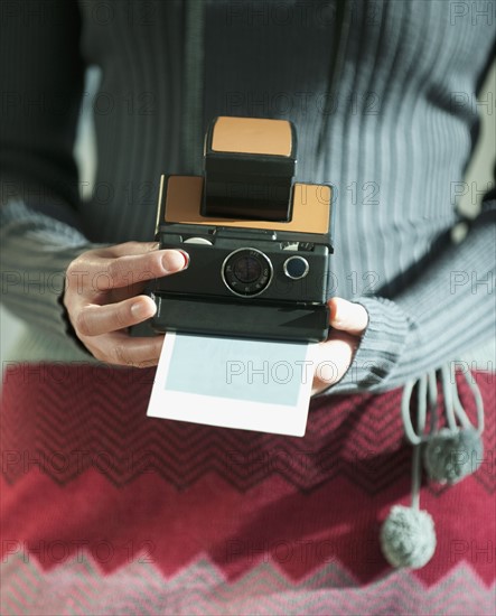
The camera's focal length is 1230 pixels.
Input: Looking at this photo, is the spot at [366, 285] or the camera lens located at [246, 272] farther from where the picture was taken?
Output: the spot at [366, 285]
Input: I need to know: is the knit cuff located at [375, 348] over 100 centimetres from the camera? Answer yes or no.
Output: no
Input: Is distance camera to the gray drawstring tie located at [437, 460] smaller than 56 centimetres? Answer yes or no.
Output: no
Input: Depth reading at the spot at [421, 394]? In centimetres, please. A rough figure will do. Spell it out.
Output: seventy-nine centimetres
